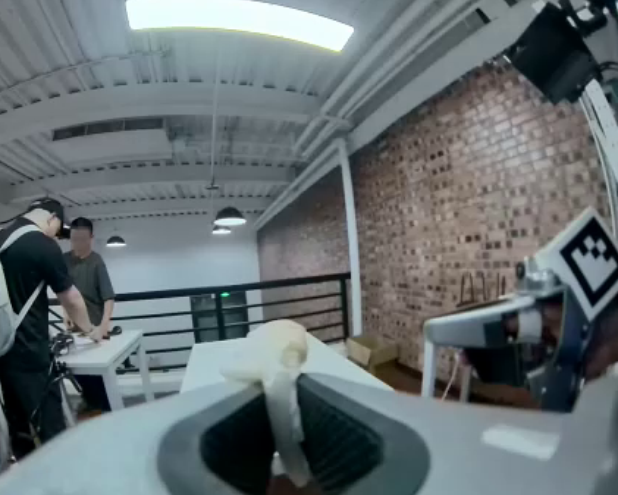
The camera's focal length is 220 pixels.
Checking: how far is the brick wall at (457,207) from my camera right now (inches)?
Close to 57.7 in.
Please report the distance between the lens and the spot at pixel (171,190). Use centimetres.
Looks like 419.2 cm.
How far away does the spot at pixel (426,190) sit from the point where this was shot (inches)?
66.4 in or so.
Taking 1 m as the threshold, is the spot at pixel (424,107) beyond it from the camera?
yes
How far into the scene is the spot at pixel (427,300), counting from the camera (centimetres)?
It's 172.0 cm away.
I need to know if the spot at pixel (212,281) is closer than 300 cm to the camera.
no
